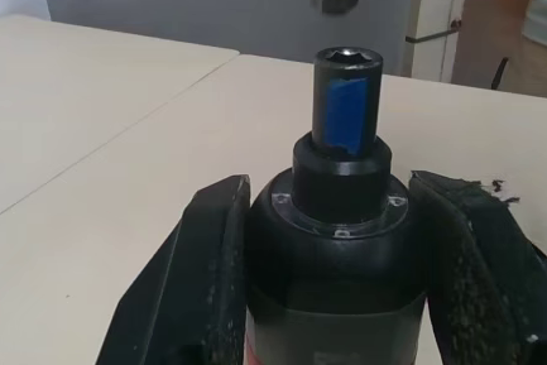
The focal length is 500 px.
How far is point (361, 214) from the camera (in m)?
0.08
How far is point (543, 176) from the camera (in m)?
0.35
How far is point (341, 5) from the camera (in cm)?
7.9
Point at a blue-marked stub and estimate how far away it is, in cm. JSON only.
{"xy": [346, 95], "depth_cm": 7.4}
